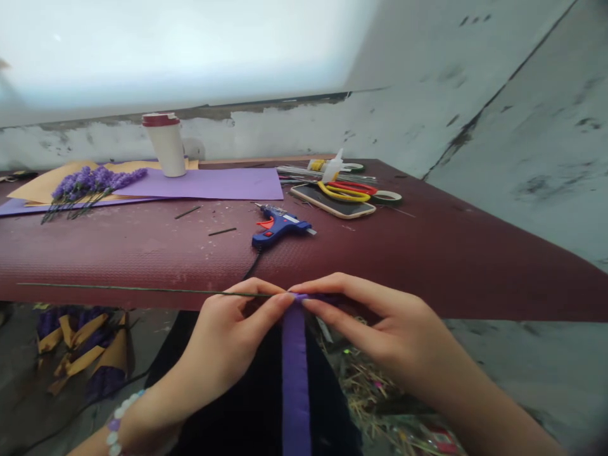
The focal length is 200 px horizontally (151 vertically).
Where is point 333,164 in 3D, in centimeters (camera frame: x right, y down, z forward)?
(5.9, -19.4, 53.0)

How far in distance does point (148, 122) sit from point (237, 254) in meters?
0.46

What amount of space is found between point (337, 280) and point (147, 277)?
227 mm

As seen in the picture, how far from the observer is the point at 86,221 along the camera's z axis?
0.881ft

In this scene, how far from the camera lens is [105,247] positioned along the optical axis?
0.23 meters

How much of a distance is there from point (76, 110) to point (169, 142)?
41.0cm

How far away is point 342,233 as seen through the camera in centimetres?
38.3

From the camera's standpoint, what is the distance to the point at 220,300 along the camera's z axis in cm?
15.5

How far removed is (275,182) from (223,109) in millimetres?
388

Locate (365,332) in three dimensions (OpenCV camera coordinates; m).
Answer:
(0.037, 0.096, 0.171)

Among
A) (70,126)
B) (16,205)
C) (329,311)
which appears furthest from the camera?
(70,126)

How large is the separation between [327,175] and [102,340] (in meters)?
1.17

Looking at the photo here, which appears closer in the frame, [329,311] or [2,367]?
[329,311]

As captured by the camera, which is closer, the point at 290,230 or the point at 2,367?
the point at 290,230

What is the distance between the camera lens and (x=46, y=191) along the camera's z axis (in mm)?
287

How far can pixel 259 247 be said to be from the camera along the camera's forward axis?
0.954ft

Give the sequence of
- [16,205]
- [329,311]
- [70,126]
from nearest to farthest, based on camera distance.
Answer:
[329,311]
[16,205]
[70,126]

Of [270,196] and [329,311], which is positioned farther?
[270,196]

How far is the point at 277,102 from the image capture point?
0.64 meters

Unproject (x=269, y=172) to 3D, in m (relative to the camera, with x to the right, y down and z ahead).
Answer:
(-0.090, -0.207, 0.571)

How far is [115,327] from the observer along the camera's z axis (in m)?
0.71

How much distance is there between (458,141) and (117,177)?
3.804ft

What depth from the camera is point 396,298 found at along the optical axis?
0.584 ft
